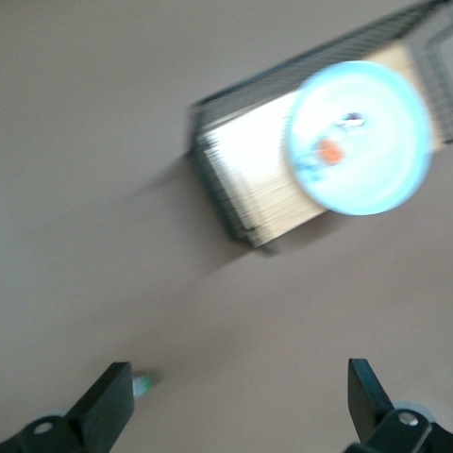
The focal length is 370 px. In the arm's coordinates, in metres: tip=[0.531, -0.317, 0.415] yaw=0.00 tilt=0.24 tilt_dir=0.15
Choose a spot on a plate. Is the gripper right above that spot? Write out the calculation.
Plate: pixel (376, 159)
Spot straight below the gripper: (196, 258)
Error right in the image ≈ 0.214 m
Error up in the image ≈ 0.132 m
Image right, in the arm's axes = (cos(yaw), sin(yaw)) = (cos(0.00), sin(0.00)) = (1.000, 0.000)
Image up, in the arm's axes = (-sin(yaw), cos(yaw)) = (0.000, 1.000)
Move = error right × image right + error up × image up = 0.214 × (1.000, 0.000) + 0.132 × (0.000, 1.000) = (0.214, 0.132) m
New position = tip + move = (0.531, -0.317) + (0.214, 0.132) = (0.745, -0.185) m
Distance to move = √(0.214² + 0.132²) = 0.251 m
Lined up (within 0.02 m)? 0.251 ≥ 0.02, so no
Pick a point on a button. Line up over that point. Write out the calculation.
Button: pixel (330, 151)
Spot straight below the gripper: (196, 258)
Error right in the image ≈ 0.152 m
Error up in the image ≈ 0.140 m
Image right, in the arm's axes = (cos(yaw), sin(yaw)) = (cos(0.00), sin(0.00)) = (1.000, 0.000)
Image up, in the arm's axes = (-sin(yaw), cos(yaw)) = (0.000, 1.000)
Move = error right × image right + error up × image up = 0.152 × (1.000, 0.000) + 0.140 × (0.000, 1.000) = (0.152, 0.140) m
New position = tip + move = (0.531, -0.317) + (0.152, 0.140) = (0.683, -0.177) m
Distance to move = √(0.152² + 0.140²) = 0.207 m
Lined up before the move (within 0.02 m)? 0.207 ≥ 0.02, so no
